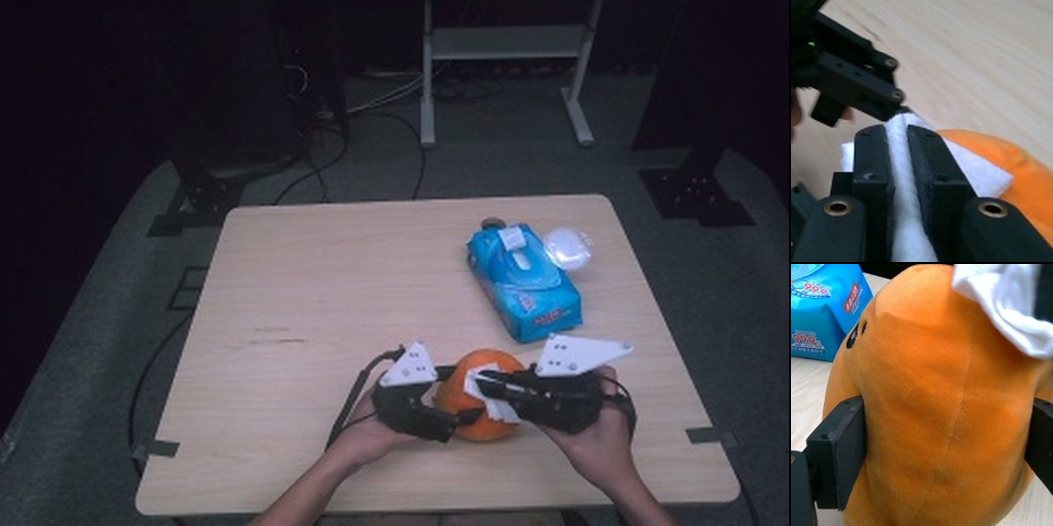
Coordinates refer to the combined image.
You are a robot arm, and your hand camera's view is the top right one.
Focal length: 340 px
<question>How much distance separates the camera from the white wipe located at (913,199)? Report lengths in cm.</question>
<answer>~8.9 cm.</answer>
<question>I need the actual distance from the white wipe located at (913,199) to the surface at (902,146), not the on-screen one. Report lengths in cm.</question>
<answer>~2.9 cm.</answer>
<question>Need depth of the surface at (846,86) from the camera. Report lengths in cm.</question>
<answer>~16.9 cm.</answer>
